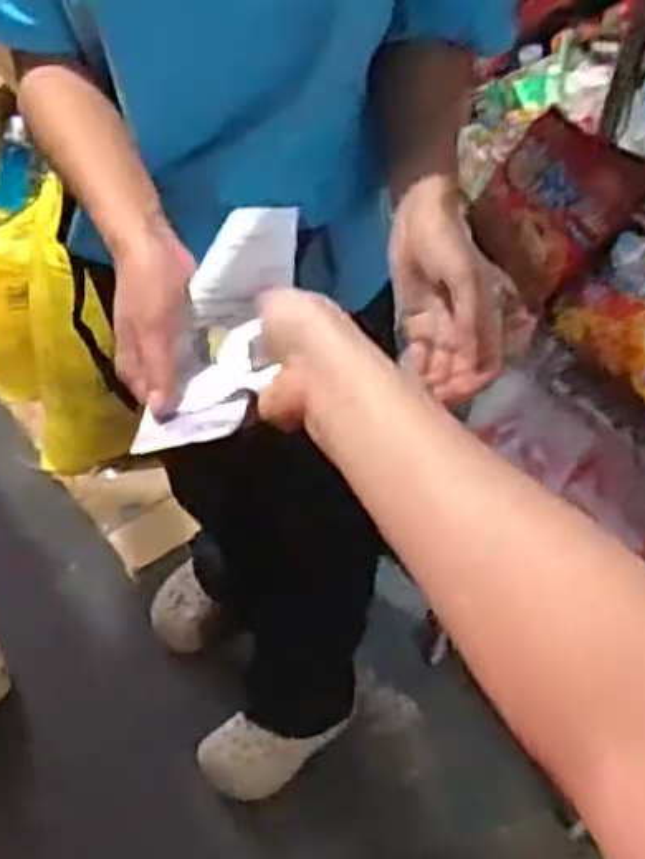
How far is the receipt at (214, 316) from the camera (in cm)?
61.2
